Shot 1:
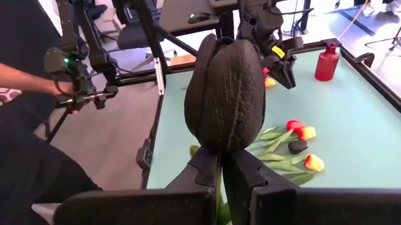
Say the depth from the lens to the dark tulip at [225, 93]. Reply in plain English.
The image puts the dark tulip at [225, 93] at a depth of 8.3 cm.
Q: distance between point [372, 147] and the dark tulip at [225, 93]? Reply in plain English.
A string stretched from point [372, 147] to the dark tulip at [225, 93] would measure 60.7 cm.
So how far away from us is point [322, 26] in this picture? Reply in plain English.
Seen from the camera, point [322, 26] lies at a depth of 270.3 cm.
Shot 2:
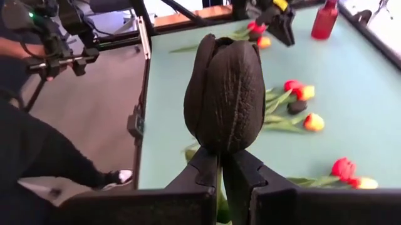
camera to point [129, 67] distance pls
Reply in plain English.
The camera sees point [129, 67] at a depth of 213.1 cm.
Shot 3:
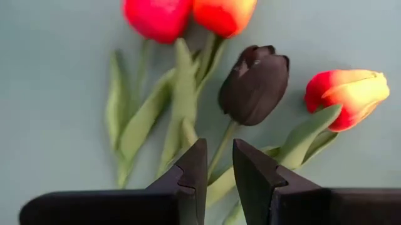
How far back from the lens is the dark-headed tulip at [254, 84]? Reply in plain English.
The estimated depth of the dark-headed tulip at [254, 84] from the camera is 11.0 cm.
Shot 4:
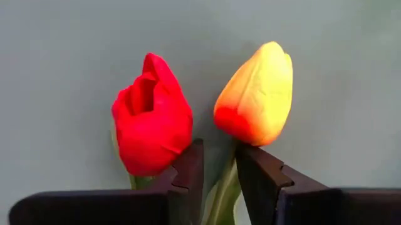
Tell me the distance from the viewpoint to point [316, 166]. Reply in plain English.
Point [316, 166] is at a depth of 12.2 cm.
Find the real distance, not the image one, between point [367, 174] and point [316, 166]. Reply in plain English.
Taking depth into account, point [367, 174] and point [316, 166] are 3.6 cm apart.
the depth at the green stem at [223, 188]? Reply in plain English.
From where the picture was taken, the green stem at [223, 188] is about 11.2 cm away.
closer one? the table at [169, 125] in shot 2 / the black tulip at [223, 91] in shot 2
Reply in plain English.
Depth-wise, of the table at [169, 125] in shot 2 and the black tulip at [223, 91] in shot 2, the nearer is the black tulip.
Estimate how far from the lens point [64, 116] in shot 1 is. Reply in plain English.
Point [64, 116] in shot 1 appears at a camera distance of 226.0 cm.
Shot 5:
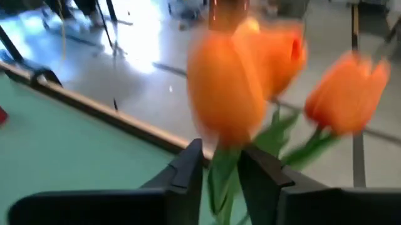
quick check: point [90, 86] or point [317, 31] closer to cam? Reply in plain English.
Between point [317, 31] and point [90, 86], the nearer to the camera turns out to be point [90, 86].
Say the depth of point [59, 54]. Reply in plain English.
The camera is separated from point [59, 54] by 239.5 cm.
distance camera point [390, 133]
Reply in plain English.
The range from the camera to point [390, 133] is 163.0 cm.
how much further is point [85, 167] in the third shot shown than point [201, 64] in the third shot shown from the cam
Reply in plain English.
Point [85, 167] in the third shot shown sits deeper in the scene than point [201, 64] in the third shot shown, by 3.5 cm.
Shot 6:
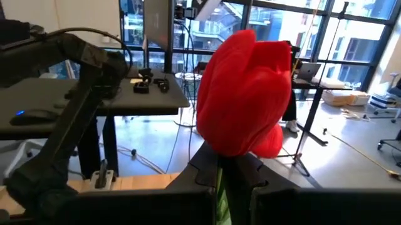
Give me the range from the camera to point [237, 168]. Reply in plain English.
Point [237, 168] lies at roughly 7.5 cm from the camera.
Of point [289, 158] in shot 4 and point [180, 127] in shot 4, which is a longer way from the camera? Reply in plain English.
Between point [180, 127] in shot 4 and point [289, 158] in shot 4, the one that lies farther from the camera is point [289, 158] in shot 4.
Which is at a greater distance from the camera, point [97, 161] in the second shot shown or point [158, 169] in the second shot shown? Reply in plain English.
Comparing point [158, 169] in the second shot shown and point [97, 161] in the second shot shown, the more distant object is point [97, 161] in the second shot shown.
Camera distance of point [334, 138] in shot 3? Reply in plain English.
Point [334, 138] in shot 3 is at a depth of 13.3 cm.
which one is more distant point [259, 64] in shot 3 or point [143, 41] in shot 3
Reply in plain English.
Of the pair point [259, 64] in shot 3 and point [143, 41] in shot 3, the one farther out is point [143, 41] in shot 3.
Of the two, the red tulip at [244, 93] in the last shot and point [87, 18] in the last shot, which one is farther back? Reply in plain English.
Of the red tulip at [244, 93] in the last shot and point [87, 18] in the last shot, the one farther from the camera is point [87, 18] in the last shot.
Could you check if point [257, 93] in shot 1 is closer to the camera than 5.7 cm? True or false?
False
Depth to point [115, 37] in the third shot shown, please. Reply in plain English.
The distance from the camera to point [115, 37] in the third shot shown is 13.9 cm.
